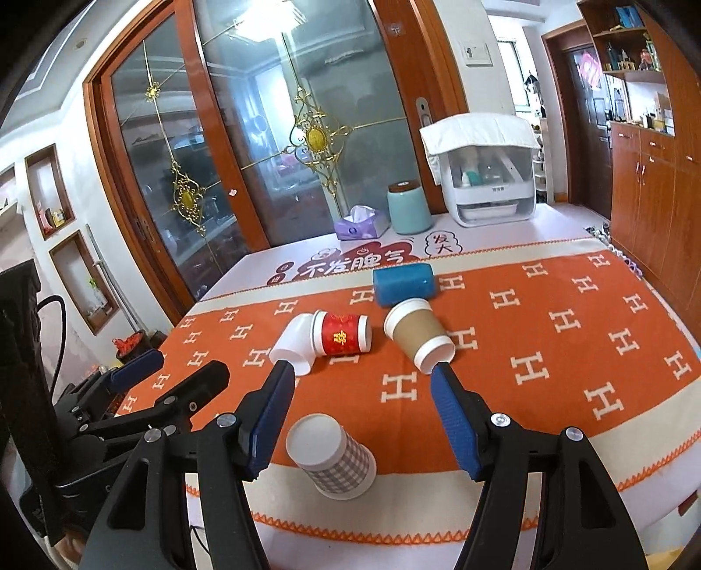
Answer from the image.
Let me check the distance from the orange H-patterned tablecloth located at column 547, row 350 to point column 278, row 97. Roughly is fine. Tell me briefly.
roughly 98 cm
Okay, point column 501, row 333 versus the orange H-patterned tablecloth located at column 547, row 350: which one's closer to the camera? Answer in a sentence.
Pretty sure it's the orange H-patterned tablecloth located at column 547, row 350.
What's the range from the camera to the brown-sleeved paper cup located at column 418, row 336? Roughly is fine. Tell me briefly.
Roughly 32 cm.
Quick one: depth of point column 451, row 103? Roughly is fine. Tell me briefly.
Somewhere near 60 cm.
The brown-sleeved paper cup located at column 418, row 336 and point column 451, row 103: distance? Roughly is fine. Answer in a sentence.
It's about 71 cm.
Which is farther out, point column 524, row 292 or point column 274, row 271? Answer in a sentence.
It would be point column 274, row 271.
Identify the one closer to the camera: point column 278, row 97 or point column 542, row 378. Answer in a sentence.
Point column 542, row 378 sits closer.
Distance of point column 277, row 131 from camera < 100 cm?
yes
